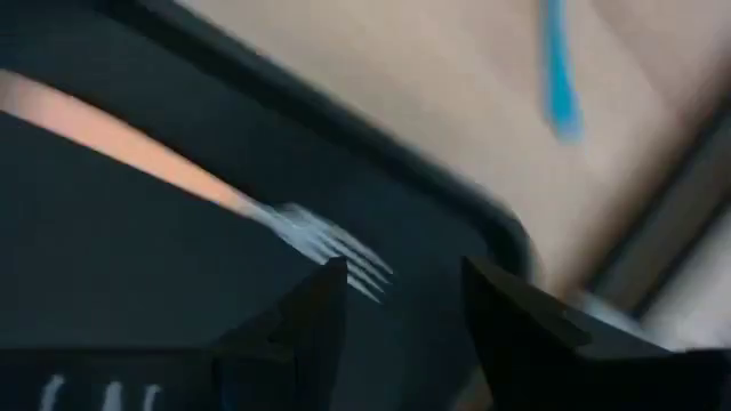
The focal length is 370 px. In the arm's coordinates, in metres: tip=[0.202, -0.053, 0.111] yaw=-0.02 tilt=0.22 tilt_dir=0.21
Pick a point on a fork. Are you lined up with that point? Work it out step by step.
Fork: pixel (31, 101)
Going straight down, the gripper lands at: (344, 181)
Gap right in the picture ≈ -0.146 m
Gap up in the picture ≈ 0.046 m
Picture right, in the arm's axes = (cos(yaw), sin(yaw)) = (cos(-0.02), sin(-0.02)) = (1.000, -0.020)
Picture up, in the arm's axes = (-sin(yaw), cos(yaw)) = (0.020, 1.000)
Move = gap right * picture right + gap up * picture up = -0.146 * (1.000, -0.020) + 0.046 * (0.020, 1.000) = (-0.145, 0.049) m
New position = tip + move = (0.202, -0.053) + (-0.145, 0.049) = (0.057, -0.004) m
Distance to move = sqrt((-0.145)^2 + 0.049^2) = 0.153 m
Lined up (within 0.02 m)? 0.153 >= 0.02, so no
